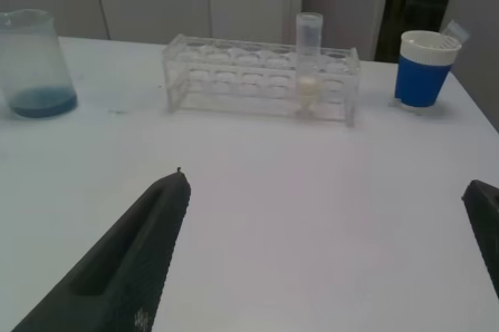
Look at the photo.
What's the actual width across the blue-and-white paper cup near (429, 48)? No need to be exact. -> approx. 6 centimeters
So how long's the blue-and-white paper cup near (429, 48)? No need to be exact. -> approx. 10 centimeters
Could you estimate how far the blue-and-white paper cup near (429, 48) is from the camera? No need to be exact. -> approx. 45 centimeters
